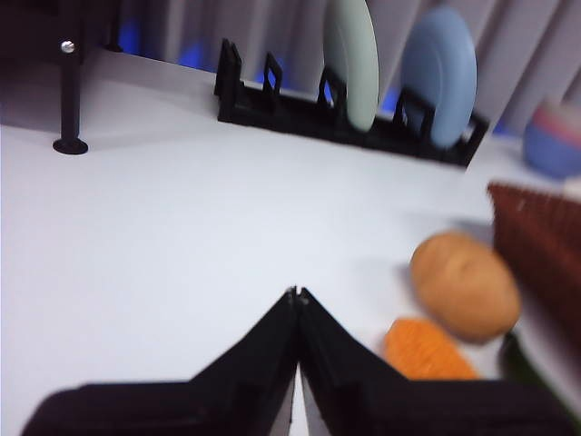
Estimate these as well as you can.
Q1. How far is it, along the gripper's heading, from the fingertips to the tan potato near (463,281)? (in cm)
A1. 15.3

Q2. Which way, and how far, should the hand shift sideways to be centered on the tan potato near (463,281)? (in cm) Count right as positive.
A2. 11.6

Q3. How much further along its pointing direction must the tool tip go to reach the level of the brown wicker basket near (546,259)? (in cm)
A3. 22.2

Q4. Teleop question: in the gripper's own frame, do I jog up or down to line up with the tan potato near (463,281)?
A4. down

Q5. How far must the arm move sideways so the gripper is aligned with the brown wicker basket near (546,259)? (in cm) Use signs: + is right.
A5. 21.6

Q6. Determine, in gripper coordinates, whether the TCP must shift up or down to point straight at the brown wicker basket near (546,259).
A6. down

